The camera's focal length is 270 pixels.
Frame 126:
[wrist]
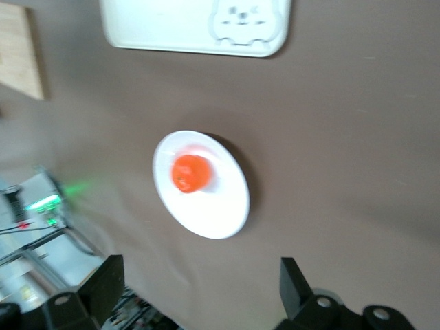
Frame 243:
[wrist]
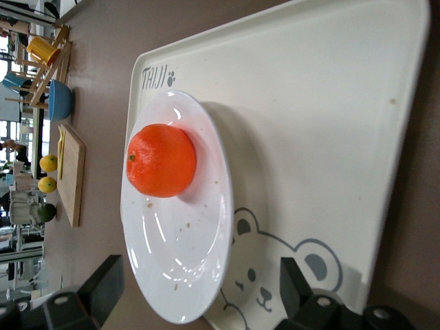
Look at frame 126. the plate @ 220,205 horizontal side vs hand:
Right
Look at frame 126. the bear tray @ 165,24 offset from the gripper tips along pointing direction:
33 centimetres
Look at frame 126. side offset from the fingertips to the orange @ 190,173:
4 centimetres left
